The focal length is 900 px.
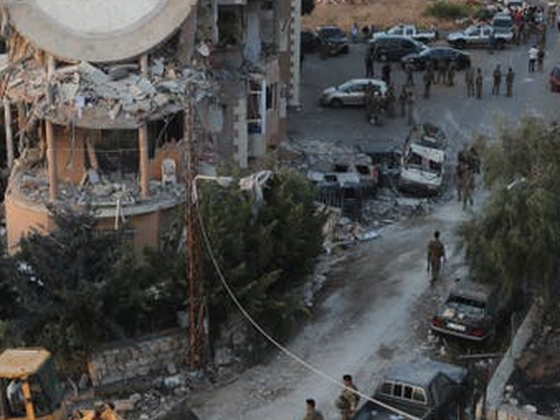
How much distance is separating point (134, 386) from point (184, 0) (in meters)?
9.15

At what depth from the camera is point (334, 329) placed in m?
18.6

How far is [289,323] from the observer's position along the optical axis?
18120mm

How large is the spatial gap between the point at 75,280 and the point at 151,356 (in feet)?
6.64

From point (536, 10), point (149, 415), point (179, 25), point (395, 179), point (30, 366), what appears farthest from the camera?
point (536, 10)

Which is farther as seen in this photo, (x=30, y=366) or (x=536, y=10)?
(x=536, y=10)

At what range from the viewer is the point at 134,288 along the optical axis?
641 inches

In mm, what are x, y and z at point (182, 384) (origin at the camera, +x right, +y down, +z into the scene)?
(-1791, 3196, 16640)

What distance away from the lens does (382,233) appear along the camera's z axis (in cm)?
2381

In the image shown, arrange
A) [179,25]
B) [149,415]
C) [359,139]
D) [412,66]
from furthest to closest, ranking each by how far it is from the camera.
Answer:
[412,66]
[359,139]
[179,25]
[149,415]

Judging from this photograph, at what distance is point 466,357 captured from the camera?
56.3ft

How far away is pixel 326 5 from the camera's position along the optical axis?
65.5 meters

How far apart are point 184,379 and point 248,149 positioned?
1122 centimetres

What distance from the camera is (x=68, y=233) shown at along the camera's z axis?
1661 cm

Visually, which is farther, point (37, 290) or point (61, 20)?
point (61, 20)

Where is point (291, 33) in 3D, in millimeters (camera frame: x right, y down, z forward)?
(438, -6701, 34253)

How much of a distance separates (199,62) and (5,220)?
6137 millimetres

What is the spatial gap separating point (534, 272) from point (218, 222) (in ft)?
20.5

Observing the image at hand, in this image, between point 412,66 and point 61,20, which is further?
point 412,66

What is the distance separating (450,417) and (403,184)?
1267 centimetres

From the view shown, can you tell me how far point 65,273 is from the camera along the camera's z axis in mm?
16096

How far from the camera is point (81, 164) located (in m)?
21.3

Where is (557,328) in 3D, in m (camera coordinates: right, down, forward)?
(5.23, 2.22, 17.19)
